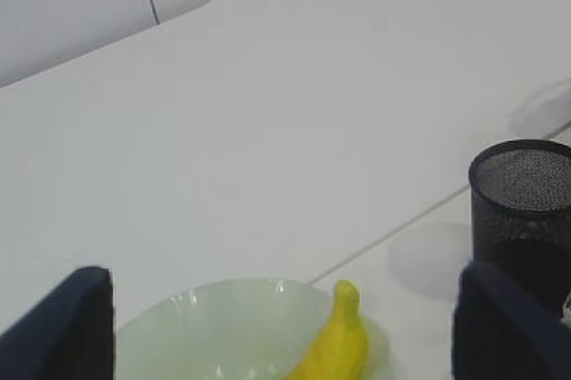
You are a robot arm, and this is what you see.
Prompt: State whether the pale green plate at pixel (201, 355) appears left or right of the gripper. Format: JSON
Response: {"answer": "left"}

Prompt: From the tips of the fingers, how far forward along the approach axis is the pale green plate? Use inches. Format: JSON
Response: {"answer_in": 12.6}

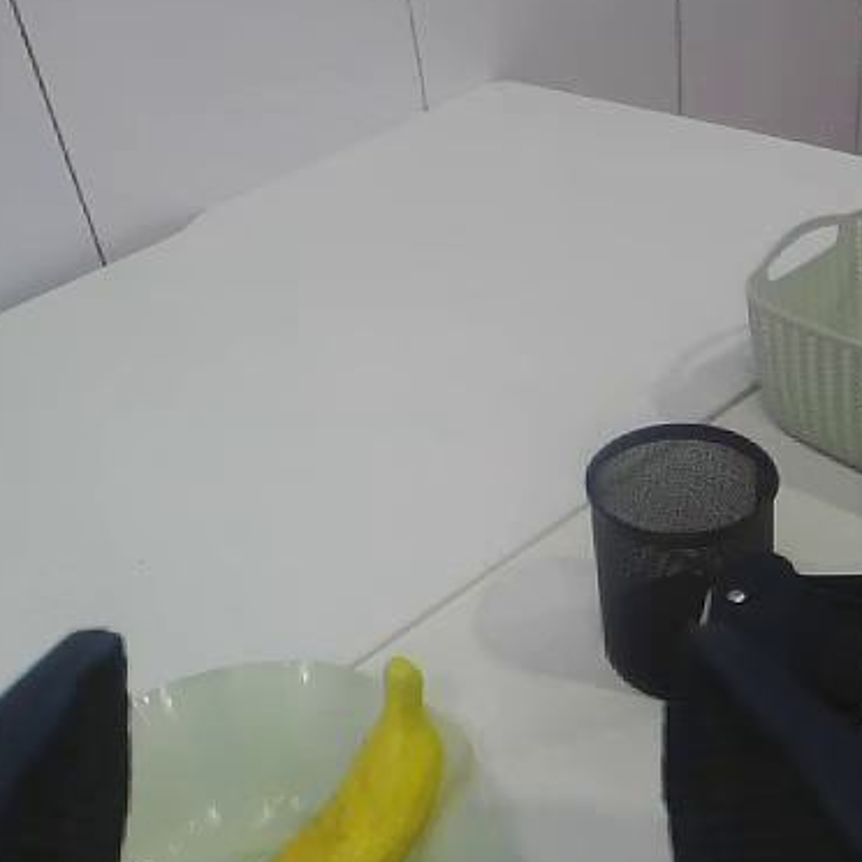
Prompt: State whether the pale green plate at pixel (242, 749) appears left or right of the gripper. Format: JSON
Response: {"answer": "left"}

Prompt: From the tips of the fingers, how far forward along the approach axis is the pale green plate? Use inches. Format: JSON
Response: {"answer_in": 12.9}

